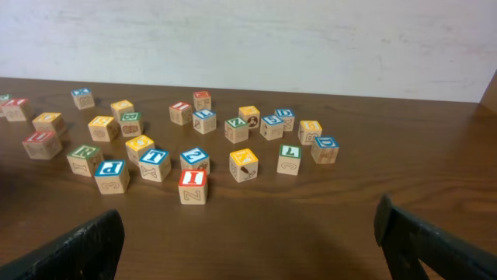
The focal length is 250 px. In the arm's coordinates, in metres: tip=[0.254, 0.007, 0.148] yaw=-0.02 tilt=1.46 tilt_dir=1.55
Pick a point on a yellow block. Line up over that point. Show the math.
Yellow block: at (142, 141)
Where the gripper would land: below the image
Error right in the image ≈ -0.146 m
Error up in the image ≈ 0.240 m
Image right, in the arm's axes = (cos(yaw), sin(yaw)) = (cos(-0.02), sin(-0.02)) = (1.000, -0.020)
Image up, in the arm's axes = (-sin(yaw), cos(yaw)) = (0.020, 1.000)
Move = error right × image right + error up × image up = -0.146 × (1.000, -0.020) + 0.240 × (0.020, 1.000) = (-0.141, 0.243) m
Goal = tip + move = (0.254, 0.007) + (-0.141, 0.243) = (0.113, 0.250) m
Distance to move = √((-0.141)² + 0.243²) = 0.281 m
Lined up already (within 0.02 m)? 0.281 ≥ 0.02, so no
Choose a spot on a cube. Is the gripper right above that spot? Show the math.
Cube: at (244, 162)
Where the gripper would land: below the image
Error right in the image ≈ -0.001 m
Error up in the image ≈ 0.203 m
Image right, in the arm's axes = (cos(yaw), sin(yaw)) = (cos(-0.02), sin(-0.02)) = (1.000, -0.020)
Image up, in the arm's axes = (-sin(yaw), cos(yaw)) = (0.020, 1.000)
Move = error right × image right + error up × image up = -0.001 × (1.000, -0.020) + 0.203 × (0.020, 1.000) = (0.003, 0.203) m
Goal = tip + move = (0.254, 0.007) + (0.003, 0.203) = (0.257, 0.210) m
Distance to move = √(0.003² + 0.203²) = 0.203 m
Lined up (within 0.02 m)? 0.203 ≥ 0.02, so no
